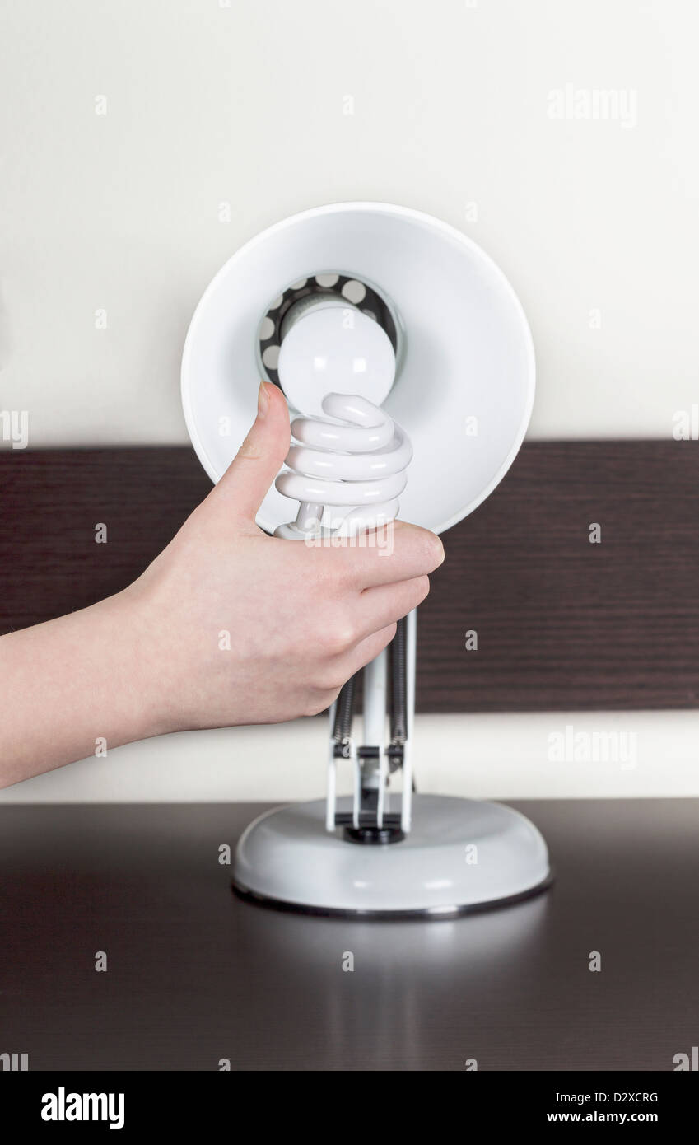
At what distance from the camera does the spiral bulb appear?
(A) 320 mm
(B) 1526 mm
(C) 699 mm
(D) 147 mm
C
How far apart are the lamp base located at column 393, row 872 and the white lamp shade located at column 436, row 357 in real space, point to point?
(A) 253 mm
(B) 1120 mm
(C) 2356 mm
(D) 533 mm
A
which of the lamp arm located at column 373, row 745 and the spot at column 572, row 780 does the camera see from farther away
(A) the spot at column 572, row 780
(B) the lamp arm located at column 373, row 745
A
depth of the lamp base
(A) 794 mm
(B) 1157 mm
A
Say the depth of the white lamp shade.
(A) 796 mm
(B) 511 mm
A
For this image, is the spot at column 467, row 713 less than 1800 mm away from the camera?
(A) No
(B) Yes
B
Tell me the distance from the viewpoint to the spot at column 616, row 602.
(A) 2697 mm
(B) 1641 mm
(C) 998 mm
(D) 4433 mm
C
